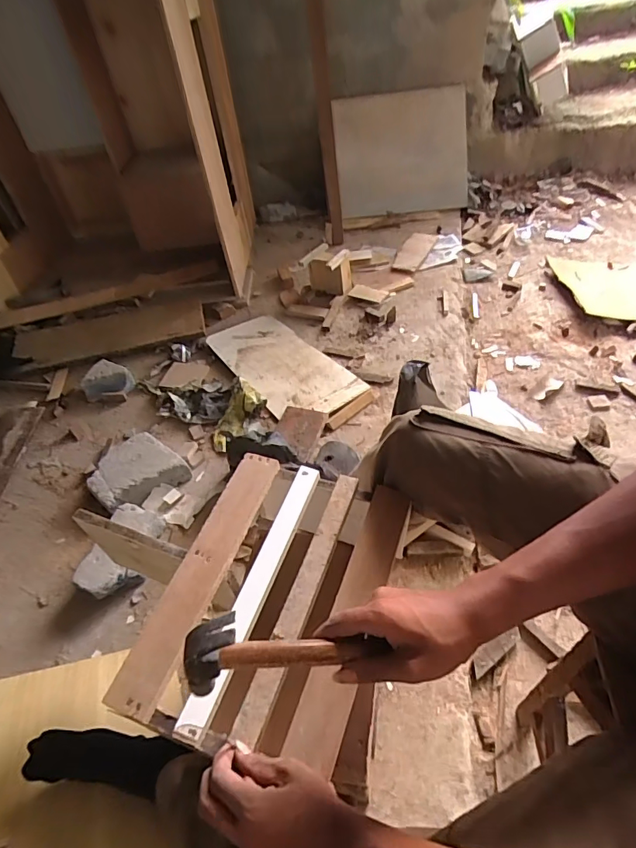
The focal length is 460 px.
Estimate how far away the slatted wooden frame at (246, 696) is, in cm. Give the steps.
Edges: (272, 460), (191, 743)
Real size ≈ 35.2 cm
Size in pixels = sqrt((272 - 191)^2 + (743 - 460)^2) = 294 px
Depth = focal length * real size / size in pixels = 460 * 35.2 / 294 = 55.1 cm
